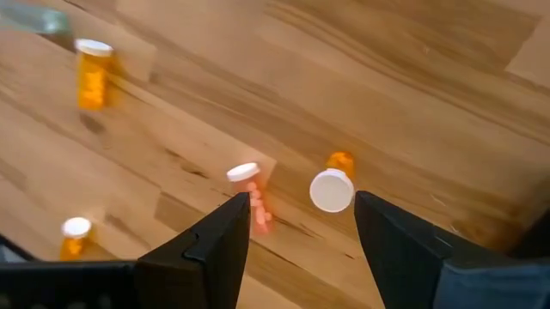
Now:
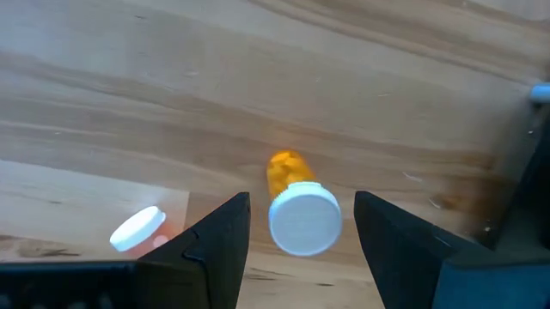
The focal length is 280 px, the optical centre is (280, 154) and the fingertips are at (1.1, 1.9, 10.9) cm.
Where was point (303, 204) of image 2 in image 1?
[331, 181]
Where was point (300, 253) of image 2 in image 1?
[327, 210]
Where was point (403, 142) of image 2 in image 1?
[436, 171]
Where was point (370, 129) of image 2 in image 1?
[411, 155]
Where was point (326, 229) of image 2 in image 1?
[340, 198]
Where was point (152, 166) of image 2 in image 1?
[260, 138]
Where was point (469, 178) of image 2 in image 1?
[491, 218]
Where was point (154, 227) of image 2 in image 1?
[251, 174]
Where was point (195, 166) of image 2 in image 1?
[285, 147]
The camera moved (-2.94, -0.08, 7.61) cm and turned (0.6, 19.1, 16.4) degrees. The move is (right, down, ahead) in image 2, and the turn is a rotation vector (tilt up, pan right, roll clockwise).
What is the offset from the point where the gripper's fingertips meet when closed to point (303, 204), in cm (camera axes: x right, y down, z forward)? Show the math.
In image 1: (331, 181)
Lens distortion: small
With the camera's turn undone = (331, 181) rotated by (-0.6, -19.1, -16.4) degrees = (244, 182)
Disparity in x = 244 - 303 = -59 px
Pixels from centre = 244 - 280 = -36 px
Depth = (focal length * move right - pixels from centre * move ahead) / disparity = (280 * (-2.94) - (-36) * 7.61) / (-59) = (-823.2 - (-273.96)) / (-59) = -549.24 / (-59) = 9.3 cm
Right of the camera = (x - centre x) * depth / focal length = (303 - 280) * 9.3 / 280 = 0.8 cm
Down from the camera = (y - centre y) * depth / focal length = (204 - 154) * 9.3 / 280 = 1.7 cm
Offset = (right, down, depth) - fingertips = (0.8, 1.7, 9.3) - (1.1, 1.9, 10.9) = (-0.3, -0.2, -1.6) cm
Between the fingers? yes
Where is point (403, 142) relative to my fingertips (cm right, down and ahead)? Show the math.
In image 1: (436, 171)
Lens distortion: small
With the camera's turn undone = (436, 171) rotated by (-0.6, -19.1, -16.4) degrees = (330, 145)
Disparity in x = 330 - 403 = -73 px
Pixels from centre = 330 - 280 = 50 px
Depth = (focal length * move right - pixels from centre * move ahead) / disparity = (280 * (-2.94) - 50 * 7.61) / (-73) = (-823.2 - 380.5) / (-73) = -1203.7 / (-73) = 16.5 cm
Right of the camera = (x - centre x) * depth / focal length = (403 - 280) * 16.5 / 280 = 7.2 cm
Down from the camera = (y - centre y) * depth / focal length = (142 - 154) * 16.5 / 280 = -0.7 cm
Offset = (right, down, depth) - fingertips = (7.2, -0.7, 16.5) - (1.1, 1.9, 10.9) = (6.1, -2.6, 5.6) cm
Between the fingers? no
